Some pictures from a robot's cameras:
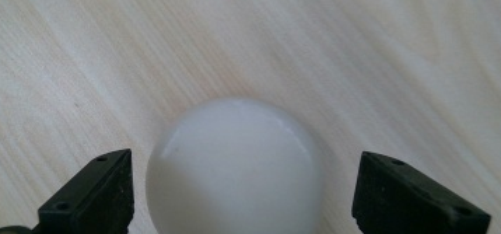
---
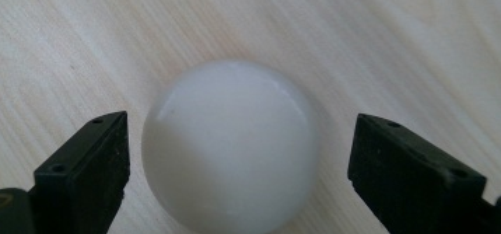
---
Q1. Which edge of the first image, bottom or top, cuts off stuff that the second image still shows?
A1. Bottom.

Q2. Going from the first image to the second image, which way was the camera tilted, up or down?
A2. Down.

